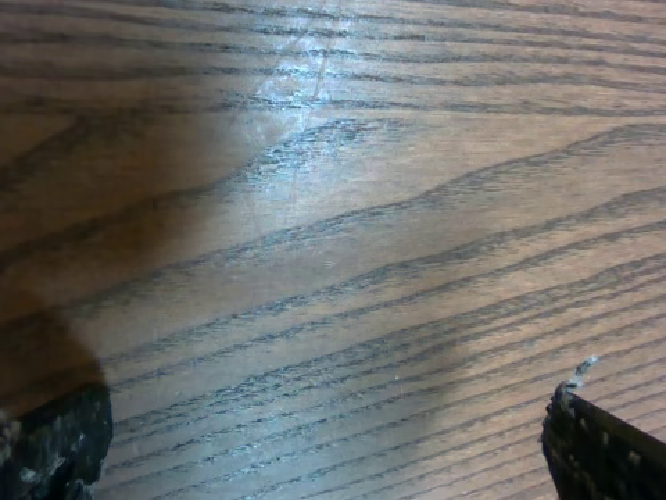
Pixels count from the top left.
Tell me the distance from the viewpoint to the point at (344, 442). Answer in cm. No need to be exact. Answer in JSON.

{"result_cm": 12}

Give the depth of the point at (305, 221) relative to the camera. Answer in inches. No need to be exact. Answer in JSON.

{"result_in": 4}

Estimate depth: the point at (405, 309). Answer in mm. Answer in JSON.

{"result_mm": 114}

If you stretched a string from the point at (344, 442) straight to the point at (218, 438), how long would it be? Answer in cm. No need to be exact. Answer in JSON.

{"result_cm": 3}

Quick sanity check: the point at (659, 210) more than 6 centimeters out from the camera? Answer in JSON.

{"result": true}

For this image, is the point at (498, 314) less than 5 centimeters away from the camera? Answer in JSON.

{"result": false}

